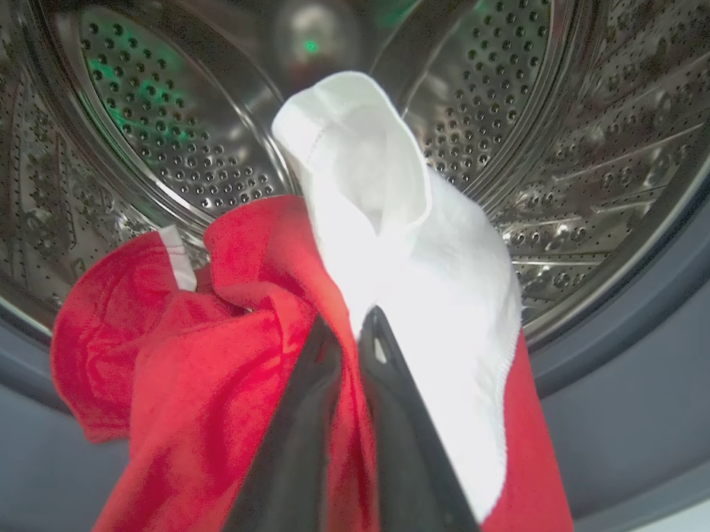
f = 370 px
[INFO] distance from camera to the spot at column 76, row 473: 15 centimeters
[INFO] the spot at column 629, row 495/the spot at column 52, row 455 closer to camera: the spot at column 629, row 495
[INFO] the spot at column 684, row 257 to the grey gasket near column 700, row 308 dist: 2 centimeters
[INFO] camera-to-grey gasket near column 700, row 308 distance: 11 centimeters
[INFO] the spot at column 684, row 257 distance to camera: 12 centimeters
[INFO] measured depth of the spot at column 636, row 413: 12 centimeters
